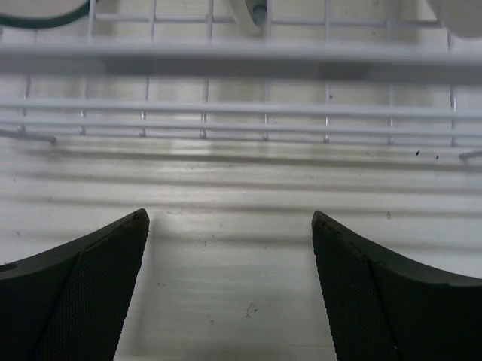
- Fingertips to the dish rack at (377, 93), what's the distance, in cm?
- Around 11 centimetres, I'd say.
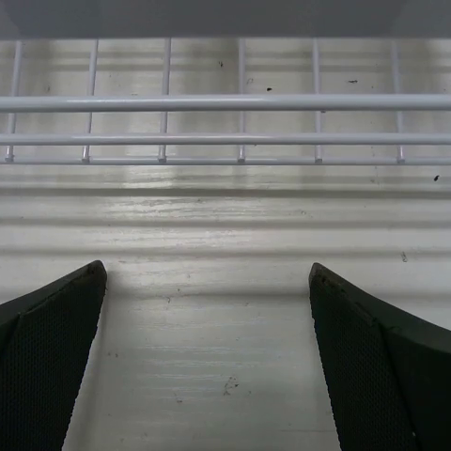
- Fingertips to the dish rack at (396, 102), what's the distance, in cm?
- Around 9 centimetres, I'd say.
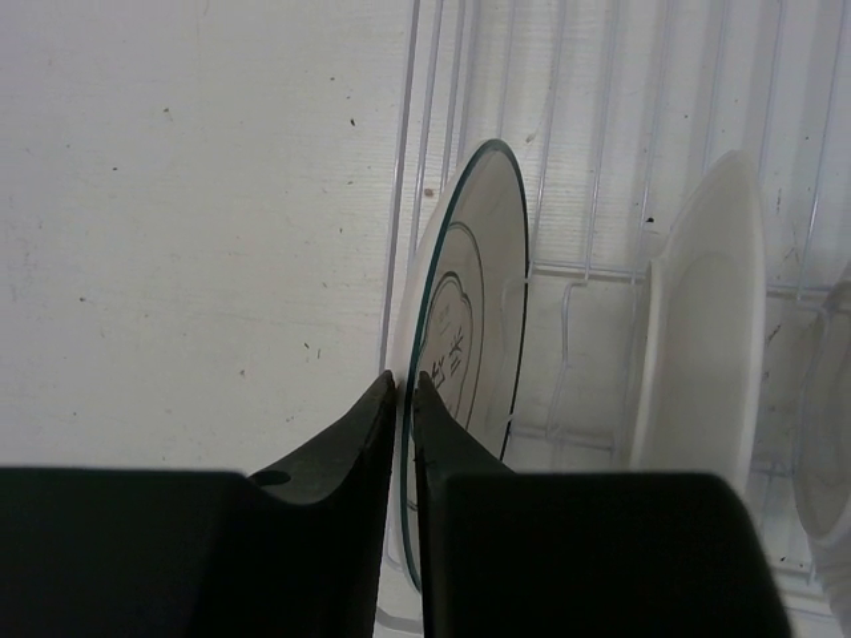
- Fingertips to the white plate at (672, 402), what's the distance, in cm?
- Around 9 centimetres, I'd say.
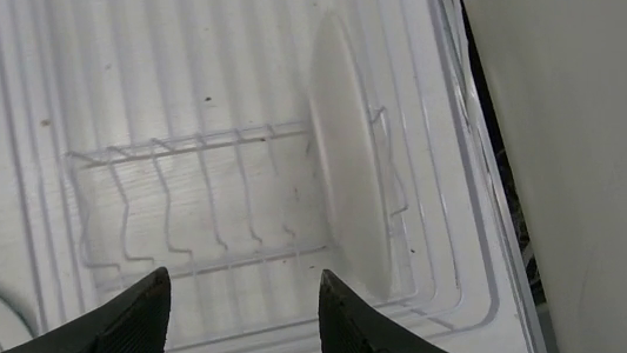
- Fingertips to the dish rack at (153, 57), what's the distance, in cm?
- Around 33 centimetres, I'd say.
